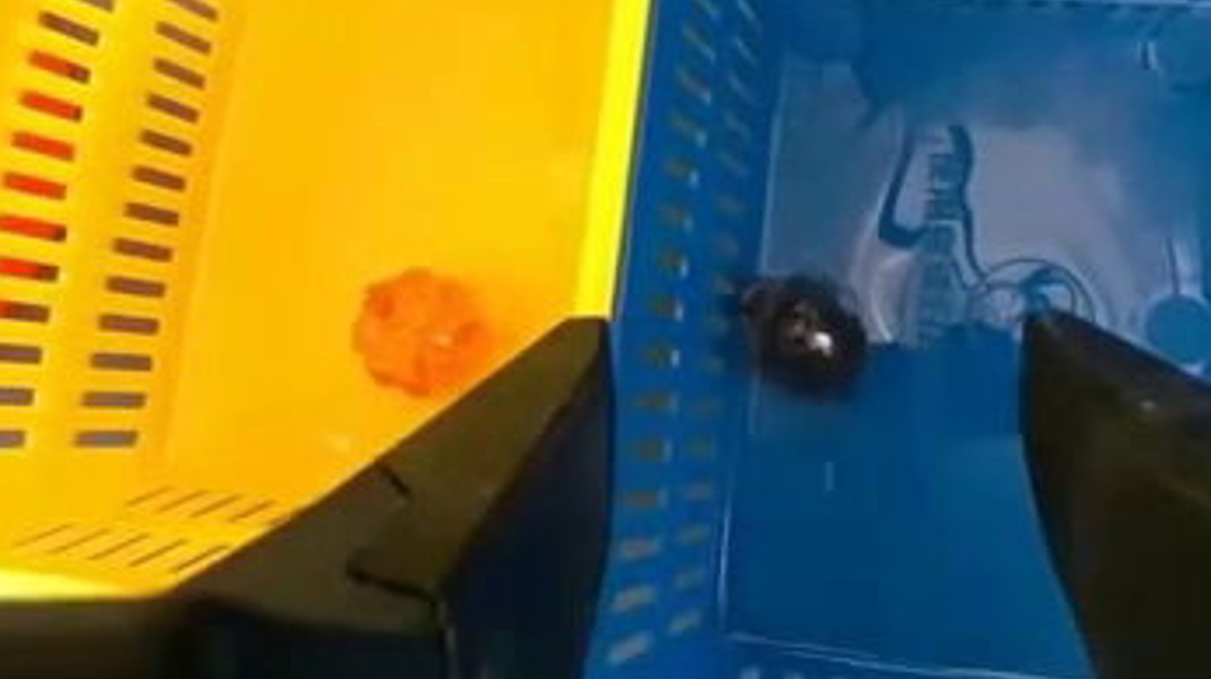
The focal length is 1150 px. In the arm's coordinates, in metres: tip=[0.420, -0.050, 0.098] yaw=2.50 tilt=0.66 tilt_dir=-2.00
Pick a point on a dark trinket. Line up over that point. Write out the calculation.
Dark trinket: pixel (813, 327)
Spot straight below the gripper: (852, 451)
Offset right in the image ≈ -0.006 m
Offset up in the image ≈ 0.019 m
Image right, in the arm's axes = (cos(yaw), sin(yaw)) = (cos(2.50), sin(2.50)) = (-0.801, 0.598)
Image up, in the arm's axes = (-sin(yaw), cos(yaw)) = (-0.598, -0.801)
Move = offset right × image right + offset up × image up = -0.006 × (-0.801, 0.598) + 0.019 × (-0.598, -0.801) = (-0.007, -0.019) m
Goal = tip + move = (0.420, -0.050) + (-0.007, -0.019) = (0.413, -0.069) m
Distance to move = √((-0.007)² + (-0.019)²) = 0.02025 m
Lined up before moving (within 0.02 m)? 0.02025 ≥ 0.02, so no
